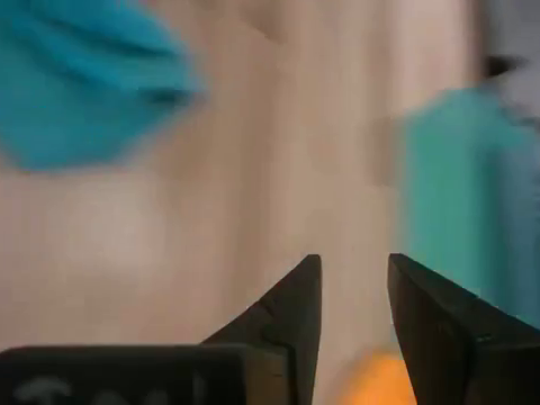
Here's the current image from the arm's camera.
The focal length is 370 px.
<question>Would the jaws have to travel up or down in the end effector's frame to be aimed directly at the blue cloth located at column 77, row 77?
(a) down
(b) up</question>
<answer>b</answer>
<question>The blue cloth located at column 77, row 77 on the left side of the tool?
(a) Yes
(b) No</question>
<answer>a</answer>
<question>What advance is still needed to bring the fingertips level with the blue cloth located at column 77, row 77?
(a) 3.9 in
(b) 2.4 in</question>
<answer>a</answer>
